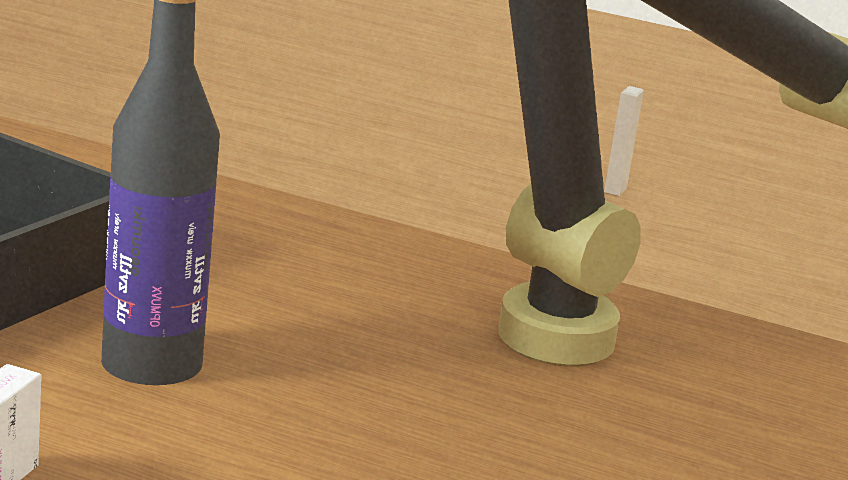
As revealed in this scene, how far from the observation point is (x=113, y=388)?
1260 mm

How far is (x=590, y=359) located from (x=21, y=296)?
45.0 centimetres

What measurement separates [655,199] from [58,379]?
3.02 metres

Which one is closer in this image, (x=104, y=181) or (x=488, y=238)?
(x=104, y=181)

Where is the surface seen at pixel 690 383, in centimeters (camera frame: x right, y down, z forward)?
(21.3, 11.5, 137.9)

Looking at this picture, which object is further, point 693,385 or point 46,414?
point 693,385

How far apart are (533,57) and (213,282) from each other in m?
0.36

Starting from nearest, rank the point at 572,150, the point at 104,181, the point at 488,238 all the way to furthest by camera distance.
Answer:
the point at 572,150, the point at 104,181, the point at 488,238

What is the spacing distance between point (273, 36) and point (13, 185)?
3.59 m

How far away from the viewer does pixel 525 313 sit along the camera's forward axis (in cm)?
138.1

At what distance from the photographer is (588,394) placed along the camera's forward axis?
134.0 cm

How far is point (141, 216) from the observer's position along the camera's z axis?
1220mm

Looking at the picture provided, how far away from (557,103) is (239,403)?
1.055ft

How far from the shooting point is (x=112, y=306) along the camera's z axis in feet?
4.13

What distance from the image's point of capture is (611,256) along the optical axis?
4.467ft

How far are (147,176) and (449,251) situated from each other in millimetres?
426

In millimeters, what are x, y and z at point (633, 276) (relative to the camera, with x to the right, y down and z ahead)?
(451, 79, 3708)

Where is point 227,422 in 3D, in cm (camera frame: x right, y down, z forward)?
(-14.1, 13.1, 123.3)

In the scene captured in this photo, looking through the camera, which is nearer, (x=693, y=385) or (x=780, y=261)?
(x=693, y=385)

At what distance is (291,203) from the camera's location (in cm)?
163.3

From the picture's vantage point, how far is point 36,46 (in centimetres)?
469.9

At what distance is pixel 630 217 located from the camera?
1361 millimetres

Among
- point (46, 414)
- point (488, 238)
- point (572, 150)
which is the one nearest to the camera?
point (46, 414)
